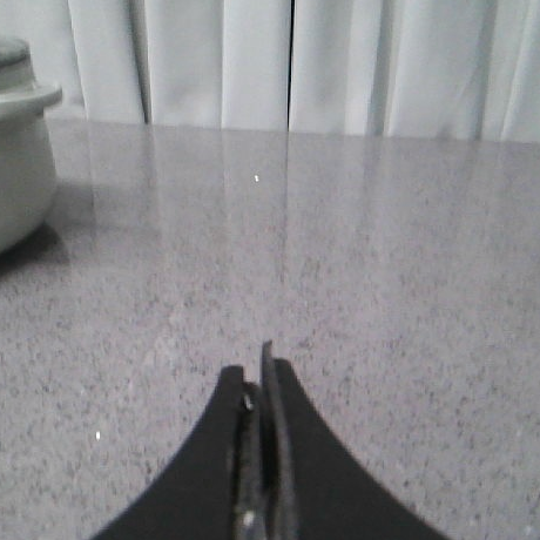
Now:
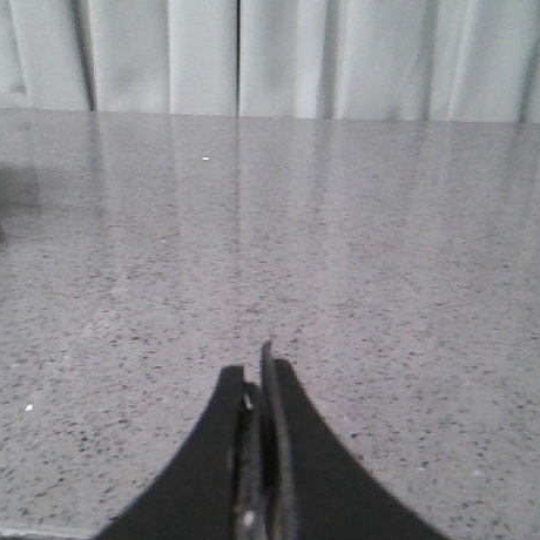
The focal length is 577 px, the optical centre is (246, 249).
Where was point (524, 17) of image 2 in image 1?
out of view
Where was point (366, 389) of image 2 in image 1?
[418, 434]
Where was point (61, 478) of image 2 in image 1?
hidden
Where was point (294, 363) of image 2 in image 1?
[346, 403]
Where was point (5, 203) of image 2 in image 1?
[68, 222]
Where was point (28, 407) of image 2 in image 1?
[97, 435]
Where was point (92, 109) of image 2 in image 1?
[146, 122]
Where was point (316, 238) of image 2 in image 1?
[367, 269]
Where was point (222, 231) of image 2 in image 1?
[274, 258]
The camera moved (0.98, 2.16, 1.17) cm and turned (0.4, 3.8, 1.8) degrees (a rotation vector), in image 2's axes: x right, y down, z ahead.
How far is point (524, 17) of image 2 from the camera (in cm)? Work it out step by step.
Match in image 1: out of view, so can't triangulate
Depth by eye ≈ 67.3 cm
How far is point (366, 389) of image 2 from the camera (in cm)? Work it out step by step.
Match in image 1: (418, 434)
Lens distortion: small
Without the rotation = (418, 434) rotated by (-0.4, -3.8, -1.8) degrees = (383, 430)
Parallax in y = 430 - 389 = 41 px
Pixels from centre = 430 - 249 = 181 px
Depth = (focal length · move down - pixels from centre · move ahead) / parallax = (577 · 2.16 - 181 · 1.17) / 41 = (1246.32 - 211.77) / 41 = 1034.55 / 41 = 25.2 cm
